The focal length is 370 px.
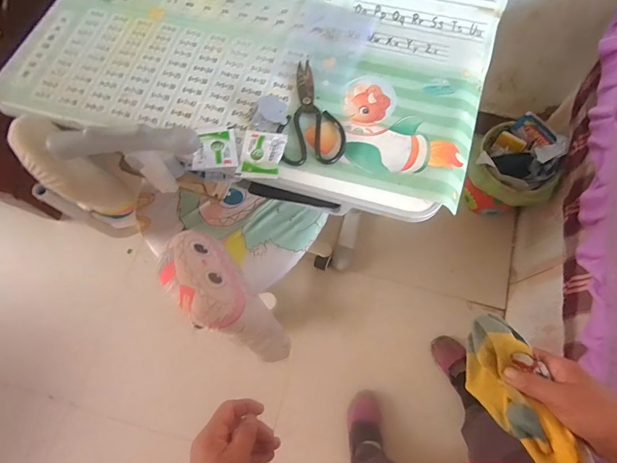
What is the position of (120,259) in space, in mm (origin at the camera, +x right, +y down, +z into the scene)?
(-621, 94, 1218)

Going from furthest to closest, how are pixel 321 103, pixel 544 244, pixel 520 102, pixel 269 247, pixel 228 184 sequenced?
1. pixel 520 102
2. pixel 544 244
3. pixel 269 247
4. pixel 228 184
5. pixel 321 103

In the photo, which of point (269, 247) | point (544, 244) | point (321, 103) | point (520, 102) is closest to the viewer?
point (321, 103)

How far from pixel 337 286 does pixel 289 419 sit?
42.3 centimetres

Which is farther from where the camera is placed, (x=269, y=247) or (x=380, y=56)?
(x=269, y=247)

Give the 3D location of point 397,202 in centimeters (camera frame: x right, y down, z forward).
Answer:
(13.5, -4.3, 55.2)

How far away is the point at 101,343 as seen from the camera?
1154 mm

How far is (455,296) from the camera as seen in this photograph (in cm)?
119.4

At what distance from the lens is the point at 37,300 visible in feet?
3.864

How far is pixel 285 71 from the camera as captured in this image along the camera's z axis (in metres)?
0.643

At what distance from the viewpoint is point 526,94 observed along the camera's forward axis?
1.155 meters

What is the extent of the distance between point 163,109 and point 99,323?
0.849 meters

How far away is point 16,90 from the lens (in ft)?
2.112

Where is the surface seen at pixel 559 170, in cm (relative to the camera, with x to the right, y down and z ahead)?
(73.1, -17.8, 105.4)

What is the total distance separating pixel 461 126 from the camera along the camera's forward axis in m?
0.601

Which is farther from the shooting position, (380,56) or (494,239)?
(494,239)

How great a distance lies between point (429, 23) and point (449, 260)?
775 millimetres

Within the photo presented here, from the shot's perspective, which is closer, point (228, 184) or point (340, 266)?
point (228, 184)

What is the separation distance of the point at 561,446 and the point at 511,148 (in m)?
1.001

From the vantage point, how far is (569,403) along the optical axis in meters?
0.320

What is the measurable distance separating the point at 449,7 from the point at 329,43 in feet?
0.760

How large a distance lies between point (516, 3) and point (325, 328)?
103.8 cm

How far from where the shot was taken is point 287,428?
108.7 centimetres
